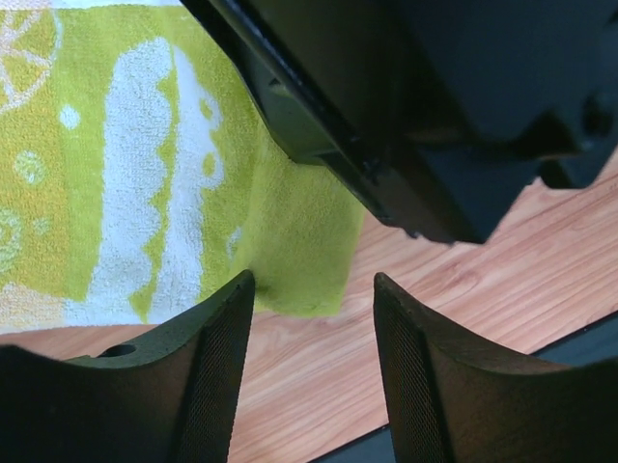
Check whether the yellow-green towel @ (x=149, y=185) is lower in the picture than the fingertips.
No.
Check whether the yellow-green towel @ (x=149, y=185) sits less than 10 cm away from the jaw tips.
Yes.
